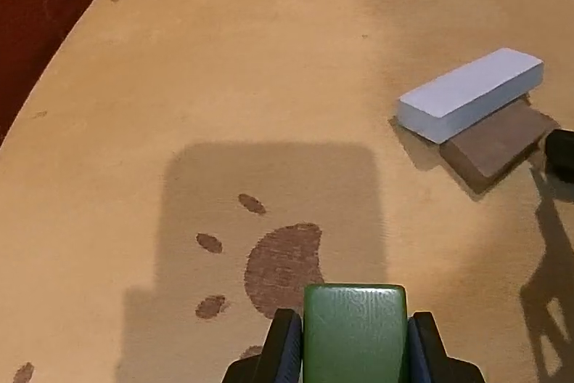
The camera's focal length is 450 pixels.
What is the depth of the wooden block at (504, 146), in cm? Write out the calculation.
Real size ≈ 2.7 cm
Edge pixels: (482, 120), (517, 162)
Apparent size = √((517 - 482)² + (162 - 120)²) = 55 px
Depth = focal length × real size / apparent size = 450 × 2.7 / 55 = 22.1 cm
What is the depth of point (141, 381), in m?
0.150
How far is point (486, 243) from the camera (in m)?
0.203
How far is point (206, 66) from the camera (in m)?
0.216
